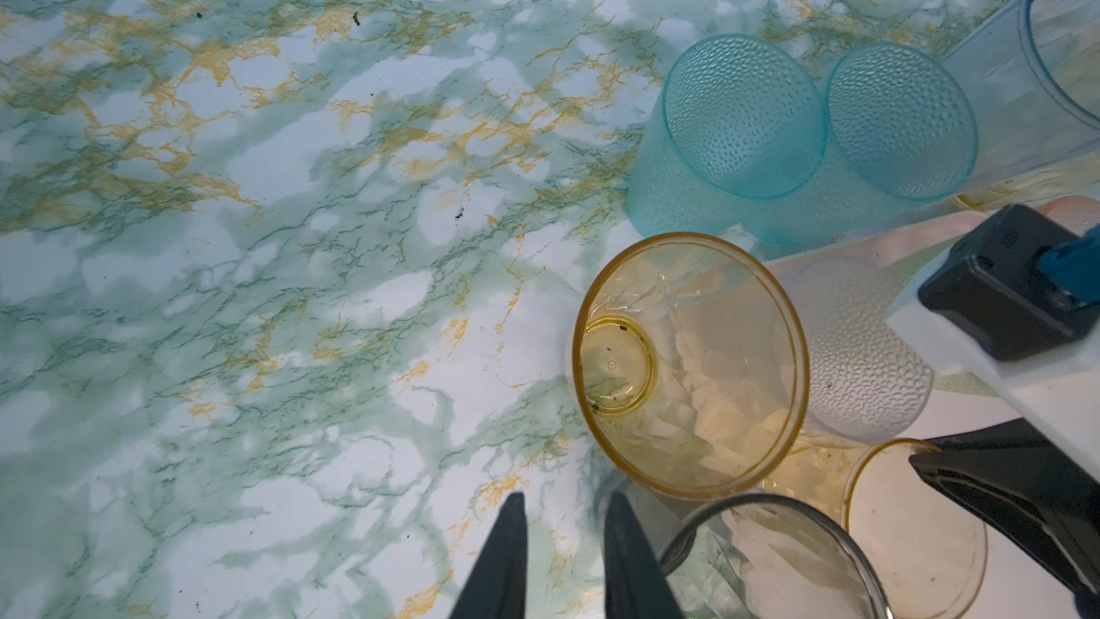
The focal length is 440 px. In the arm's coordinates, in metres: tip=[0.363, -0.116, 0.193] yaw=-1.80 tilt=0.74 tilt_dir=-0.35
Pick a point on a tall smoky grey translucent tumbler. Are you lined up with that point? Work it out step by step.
Tall smoky grey translucent tumbler: pixel (1079, 53)
Going straight down, the gripper lands at: (524, 437)
Error right in the image ≈ 0.286 m
Error up in the image ≈ 0.185 m
Image right, in the arm's axes = (cos(yaw), sin(yaw)) = (cos(-1.80), sin(-1.80)) = (-0.227, -0.974)
Image up, in the arm's axes = (-sin(yaw), cos(yaw)) = (0.974, -0.227)
Move = error right * image right + error up * image up = 0.286 * (-0.227, -0.974) + 0.185 * (0.974, -0.227) = (0.115, -0.321) m
New position = tip + move = (0.363, -0.116) + (0.115, -0.321) = (0.478, -0.437) m
Distance to move = sqrt(0.115^2 + (-0.321)^2) = 0.341 m
Lined up (within 0.02 m)? 0.341 >= 0.02, so no
